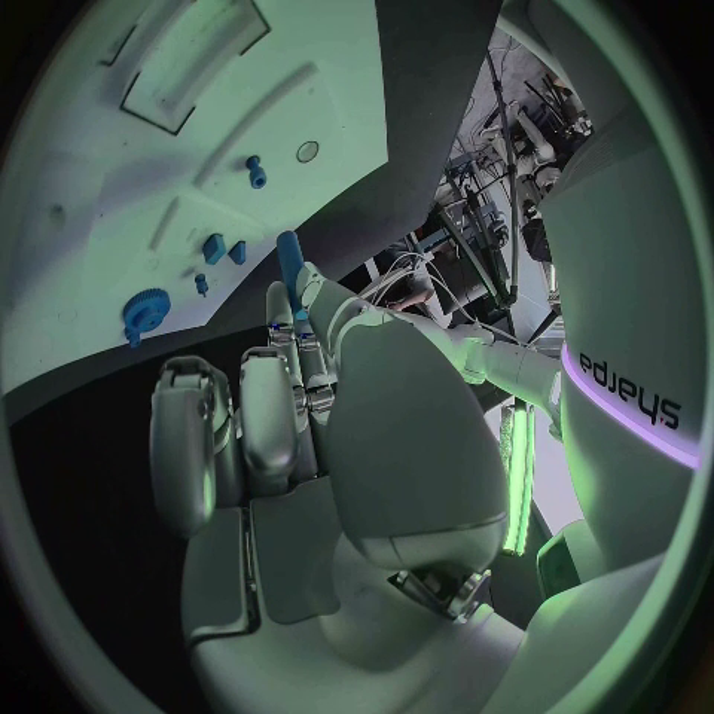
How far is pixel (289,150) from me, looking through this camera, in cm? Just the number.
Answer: 13.1
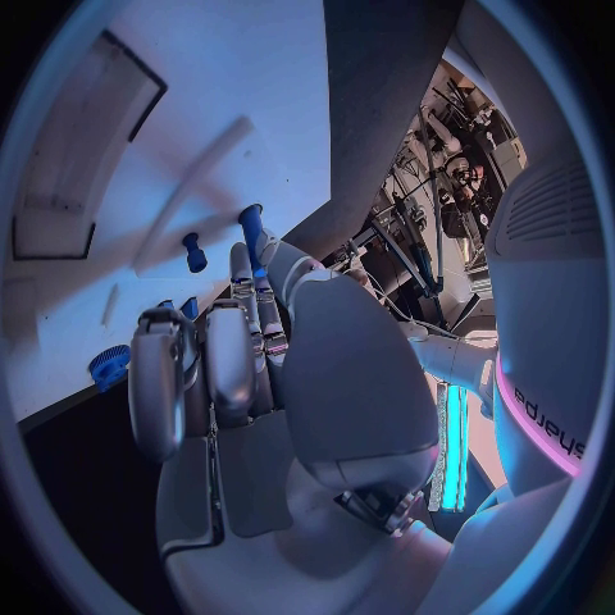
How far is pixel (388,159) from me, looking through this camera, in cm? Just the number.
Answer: 20.6
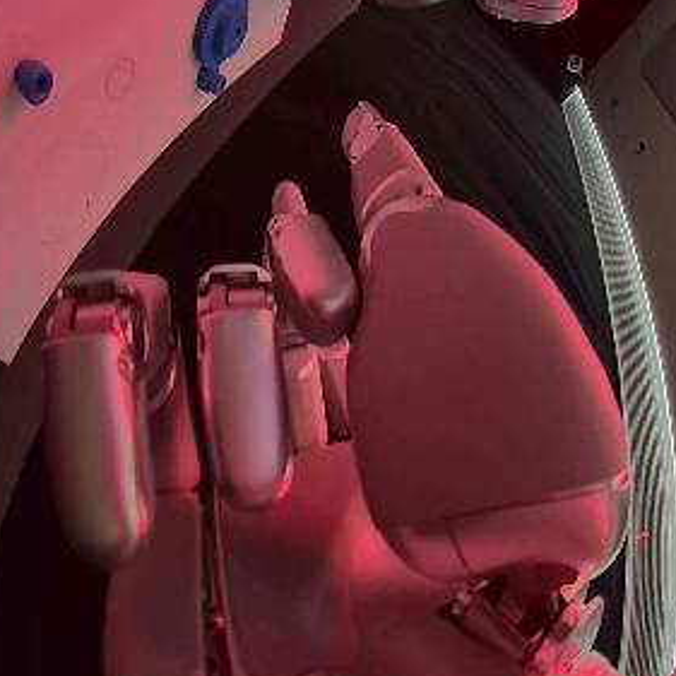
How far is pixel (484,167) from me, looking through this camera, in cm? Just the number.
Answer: 112.4
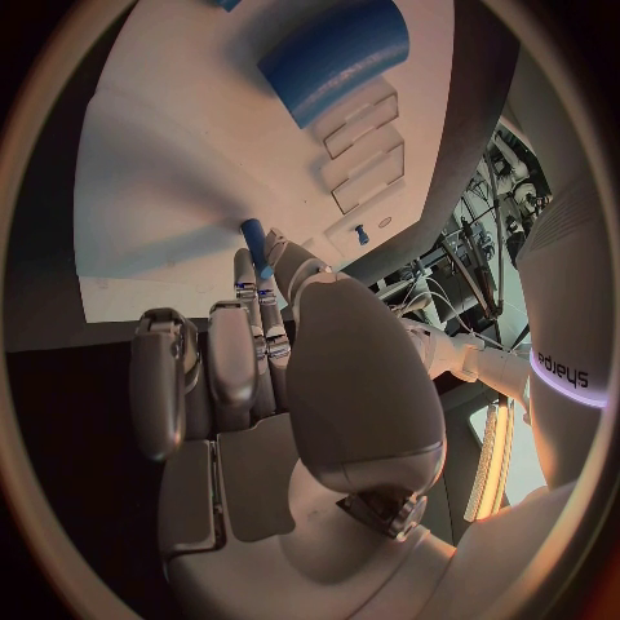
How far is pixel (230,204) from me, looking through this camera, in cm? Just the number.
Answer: 11.9
